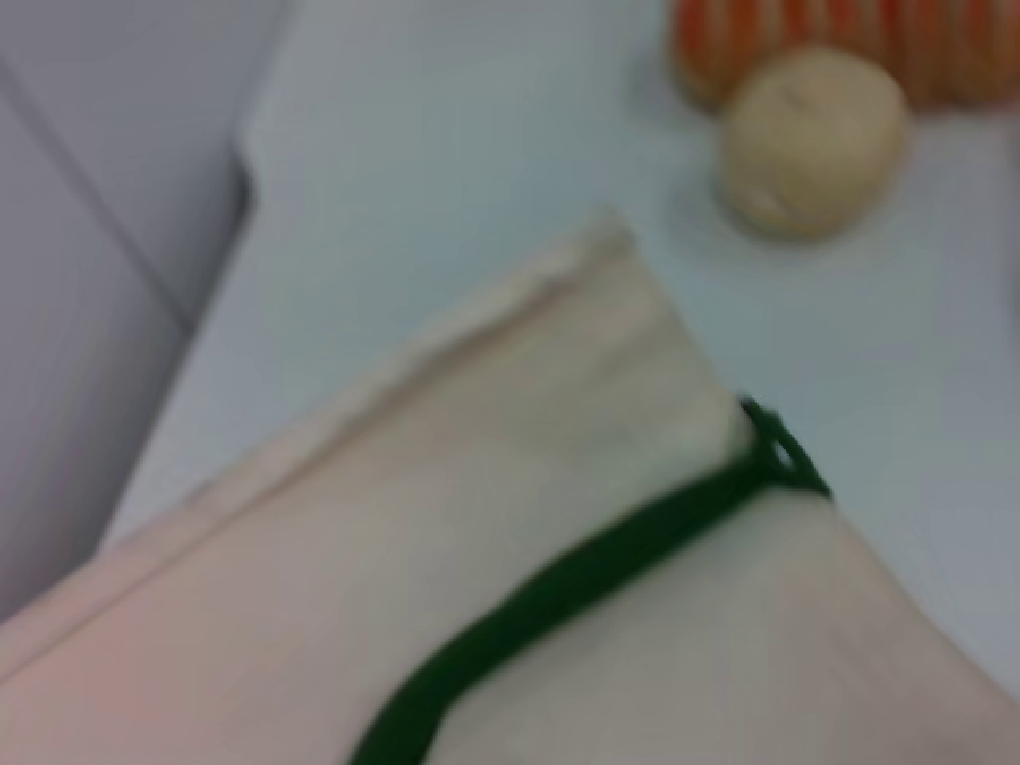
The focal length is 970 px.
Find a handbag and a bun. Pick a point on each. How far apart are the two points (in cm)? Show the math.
Handbag: at (526, 480), depth ≈ 29.1 cm
Bun: at (813, 141), depth ≈ 30.8 cm
Gap across the image ≈ 13.9 cm
Depth gap = 30.8 - 29.1 = 1.7 cm
Distance = √(gap across the image² + depth gap²) = √(13.9² + 1.7²) = 14.0 cm
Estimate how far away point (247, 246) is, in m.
0.40
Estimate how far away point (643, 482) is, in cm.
28.2
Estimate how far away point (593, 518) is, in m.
0.28
